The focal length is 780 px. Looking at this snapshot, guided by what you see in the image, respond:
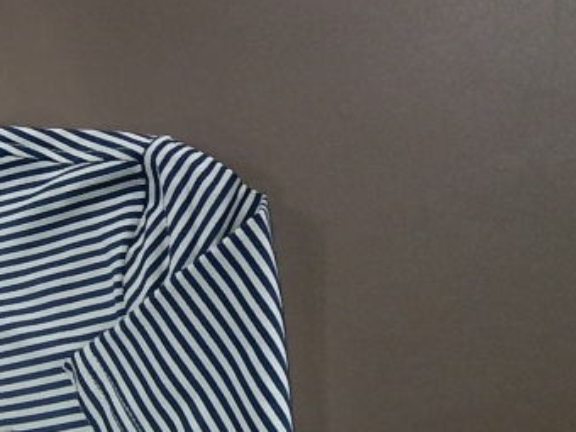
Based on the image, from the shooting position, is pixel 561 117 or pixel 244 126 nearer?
pixel 561 117

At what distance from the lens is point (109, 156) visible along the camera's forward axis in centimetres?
35.4

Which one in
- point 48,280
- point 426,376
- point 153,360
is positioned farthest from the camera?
point 48,280

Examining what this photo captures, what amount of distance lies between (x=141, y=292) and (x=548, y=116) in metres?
0.181

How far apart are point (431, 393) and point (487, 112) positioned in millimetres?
113

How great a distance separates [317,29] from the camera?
351 mm

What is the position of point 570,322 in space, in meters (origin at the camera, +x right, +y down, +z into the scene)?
(0.102, 0.039, 0.301)

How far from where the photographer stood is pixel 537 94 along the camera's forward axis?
32.1cm

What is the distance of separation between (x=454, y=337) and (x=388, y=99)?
3.99 inches

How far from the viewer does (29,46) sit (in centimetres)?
39.0

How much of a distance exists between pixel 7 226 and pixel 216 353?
4.82 inches

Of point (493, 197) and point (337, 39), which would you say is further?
point (337, 39)

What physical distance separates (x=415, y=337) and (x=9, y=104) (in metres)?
0.230

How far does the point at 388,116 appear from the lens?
1.097 ft

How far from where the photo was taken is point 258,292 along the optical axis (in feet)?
1.070

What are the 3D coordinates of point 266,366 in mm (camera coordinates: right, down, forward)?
(-9, 61, 321)

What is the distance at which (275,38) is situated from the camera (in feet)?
1.165

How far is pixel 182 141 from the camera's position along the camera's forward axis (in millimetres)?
358

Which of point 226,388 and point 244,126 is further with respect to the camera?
point 244,126

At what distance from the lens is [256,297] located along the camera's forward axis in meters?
0.326

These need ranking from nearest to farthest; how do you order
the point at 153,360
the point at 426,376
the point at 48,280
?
the point at 426,376 → the point at 153,360 → the point at 48,280

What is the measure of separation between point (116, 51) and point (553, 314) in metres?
0.227

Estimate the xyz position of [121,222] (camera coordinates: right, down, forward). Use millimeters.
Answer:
(-75, 3, 349)
